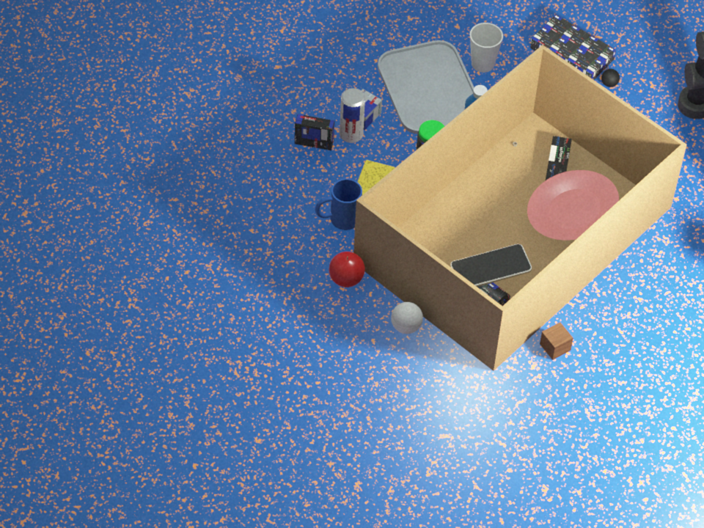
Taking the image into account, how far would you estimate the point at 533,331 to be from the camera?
4672mm

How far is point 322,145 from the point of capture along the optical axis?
494.8 cm

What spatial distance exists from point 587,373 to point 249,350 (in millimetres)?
706

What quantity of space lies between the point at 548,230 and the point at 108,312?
0.957 m

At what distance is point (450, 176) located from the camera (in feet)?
16.041

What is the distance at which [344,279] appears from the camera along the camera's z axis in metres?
4.693

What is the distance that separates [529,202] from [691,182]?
38.5 cm

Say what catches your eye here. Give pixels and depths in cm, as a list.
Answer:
- block [556,341]: 461.9 cm
- cup [485,46]: 511.4 cm

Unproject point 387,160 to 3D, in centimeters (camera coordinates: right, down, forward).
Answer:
(7.9, -23.1, 494.7)

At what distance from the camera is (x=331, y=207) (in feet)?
15.751

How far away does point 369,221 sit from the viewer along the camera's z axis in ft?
15.151

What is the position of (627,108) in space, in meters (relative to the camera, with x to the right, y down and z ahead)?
(0.592, -0.335, 4.775)

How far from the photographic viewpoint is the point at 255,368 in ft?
15.130

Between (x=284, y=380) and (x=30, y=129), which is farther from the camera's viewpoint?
(x=30, y=129)

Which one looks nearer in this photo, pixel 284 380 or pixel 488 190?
pixel 284 380

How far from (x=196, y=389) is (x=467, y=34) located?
1.156 metres

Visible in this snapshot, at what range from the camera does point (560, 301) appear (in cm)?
469.2

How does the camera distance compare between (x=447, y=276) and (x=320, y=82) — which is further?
(x=320, y=82)
